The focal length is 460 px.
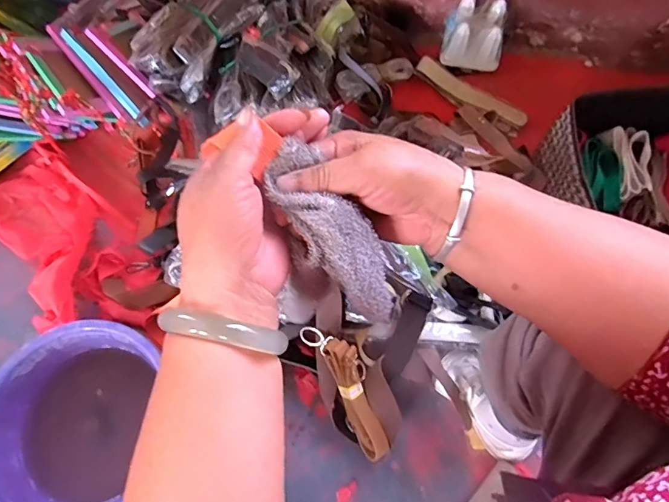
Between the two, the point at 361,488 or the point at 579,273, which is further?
the point at 361,488

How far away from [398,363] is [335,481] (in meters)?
0.21

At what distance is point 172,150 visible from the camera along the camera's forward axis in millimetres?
866

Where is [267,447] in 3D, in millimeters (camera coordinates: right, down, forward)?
(-37, 106, 244)

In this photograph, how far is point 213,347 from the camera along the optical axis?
0.24m

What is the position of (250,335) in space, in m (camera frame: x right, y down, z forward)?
(-0.046, 0.046, 0.249)

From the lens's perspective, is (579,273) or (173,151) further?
(173,151)

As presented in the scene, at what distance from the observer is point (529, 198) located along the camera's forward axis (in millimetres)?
289

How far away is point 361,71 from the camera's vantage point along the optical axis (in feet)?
3.13

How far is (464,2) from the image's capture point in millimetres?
957

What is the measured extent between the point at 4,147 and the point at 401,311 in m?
0.89

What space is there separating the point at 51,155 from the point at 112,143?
0.12 metres

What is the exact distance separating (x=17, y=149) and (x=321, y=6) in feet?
2.36

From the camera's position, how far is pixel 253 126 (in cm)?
27.6

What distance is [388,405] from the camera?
70.0 cm

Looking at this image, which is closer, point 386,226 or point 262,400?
point 262,400

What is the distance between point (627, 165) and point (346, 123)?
0.54 meters

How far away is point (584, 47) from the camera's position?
1.04 meters

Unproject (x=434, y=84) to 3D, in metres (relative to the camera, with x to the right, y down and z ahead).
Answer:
(0.217, -0.363, 1.008)

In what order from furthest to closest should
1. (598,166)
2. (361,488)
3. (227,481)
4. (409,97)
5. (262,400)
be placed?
(409,97)
(598,166)
(361,488)
(262,400)
(227,481)

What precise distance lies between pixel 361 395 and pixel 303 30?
2.333ft

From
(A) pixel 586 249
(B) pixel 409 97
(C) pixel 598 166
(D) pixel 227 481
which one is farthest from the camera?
(B) pixel 409 97

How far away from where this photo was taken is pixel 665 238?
0.984 feet
